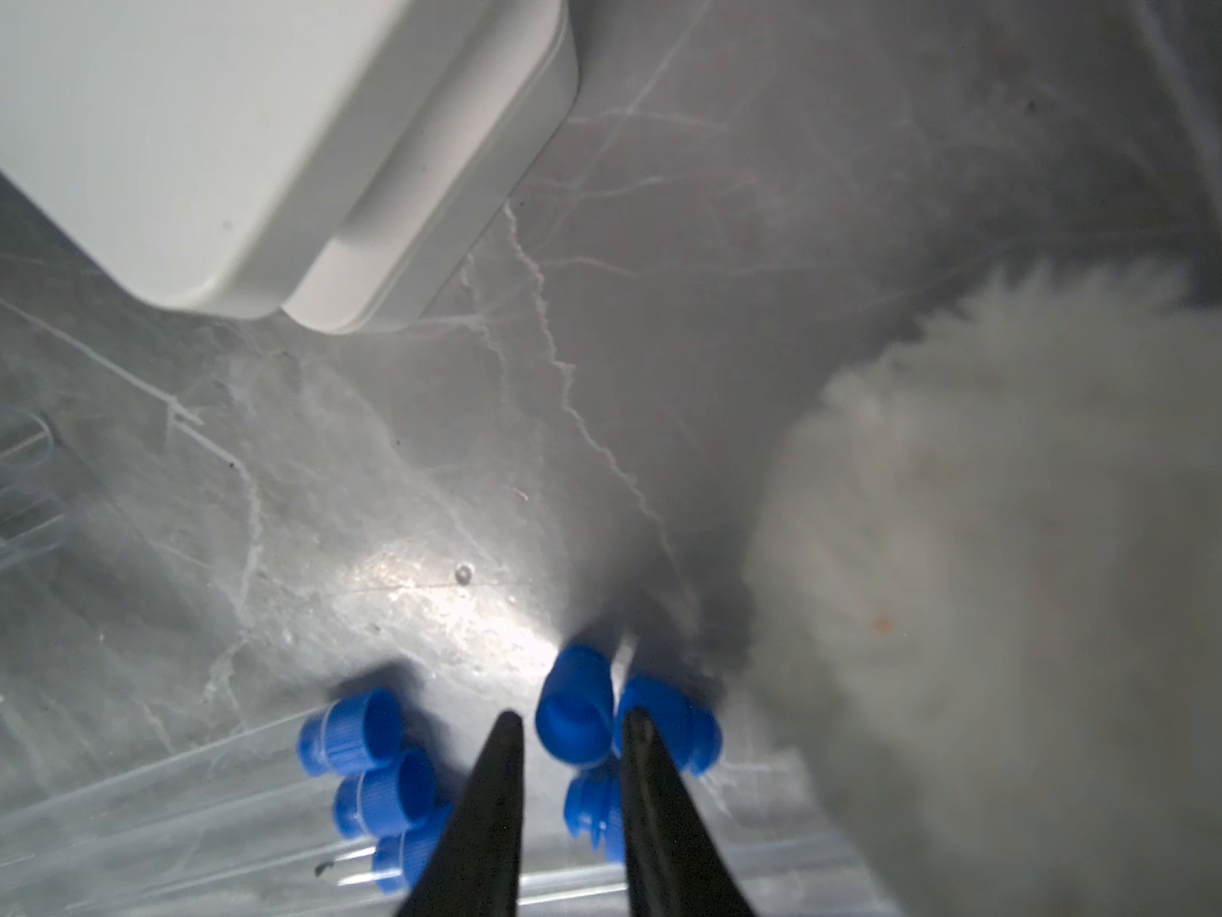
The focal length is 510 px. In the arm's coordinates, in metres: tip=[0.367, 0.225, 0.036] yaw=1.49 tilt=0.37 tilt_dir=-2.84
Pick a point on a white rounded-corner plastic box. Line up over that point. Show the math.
White rounded-corner plastic box: pixel (271, 154)
Going straight down, the gripper lands at: (562, 730)
Offset right in the picture ≈ -0.027 m
Offset up in the picture ≈ 0.083 m
Picture right, in the arm's axes = (cos(yaw), sin(yaw)) = (cos(1.49), sin(1.49)) = (0.081, 0.997)
Picture up, in the arm's axes = (-sin(yaw), cos(yaw)) = (-0.997, 0.081)
Move = offset right × picture right + offset up × picture up = -0.027 × (0.081, 0.997) + 0.083 × (-0.997, 0.081) = (-0.085, -0.020) m
Target = tip + move = (0.367, 0.225) + (-0.085, -0.020) = (0.282, 0.205) m
Distance to move = √((-0.085)² + (-0.020)²) = 0.087 m
Lined up already (within 0.02 m)? 0.087 ≥ 0.02, so no
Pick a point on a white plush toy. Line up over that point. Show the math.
White plush toy: pixel (1010, 555)
Going straight down, the gripper lands at: (562, 730)
Offset right in the picture ≈ 0.084 m
Offset up in the picture ≈ 0.031 m
Picture right, in the arm's axes = (cos(yaw), sin(yaw)) = (cos(1.49), sin(1.49)) = (0.081, 0.997)
Picture up, in the arm's axes = (-sin(yaw), cos(yaw)) = (-0.997, 0.081)
Move = offset right × picture right + offset up × picture up = 0.084 × (0.081, 0.997) + 0.031 × (-0.997, 0.081) = (-0.024, 0.086) m
Target = tip + move = (0.367, 0.225) + (-0.024, 0.086) = (0.343, 0.311) m
Distance to move = √((-0.024)² + 0.086²) = 0.089 m
Lined up already (within 0.02 m)? 0.089 ≥ 0.02, so no
